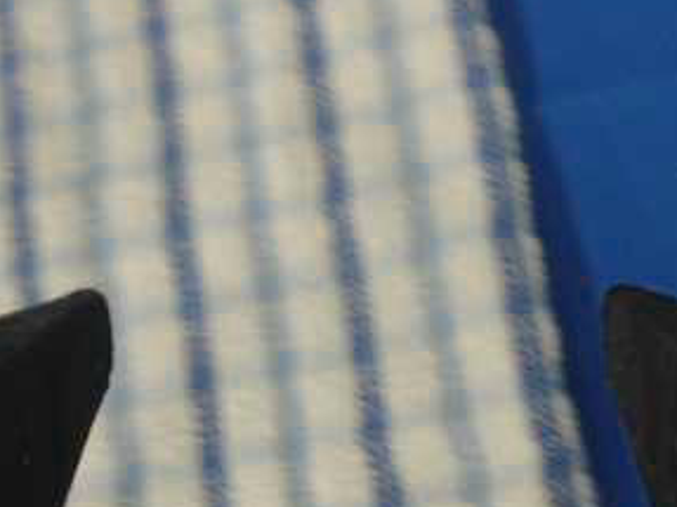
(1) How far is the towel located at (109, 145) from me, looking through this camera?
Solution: Roughly 262 mm.
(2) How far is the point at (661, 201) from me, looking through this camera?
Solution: Roughly 246 mm.
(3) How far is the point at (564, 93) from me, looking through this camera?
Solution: Roughly 256 mm.
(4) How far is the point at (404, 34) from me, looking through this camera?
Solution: Roughly 262 mm.
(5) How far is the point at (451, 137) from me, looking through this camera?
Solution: Roughly 253 mm.
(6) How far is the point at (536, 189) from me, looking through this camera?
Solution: Roughly 250 mm.
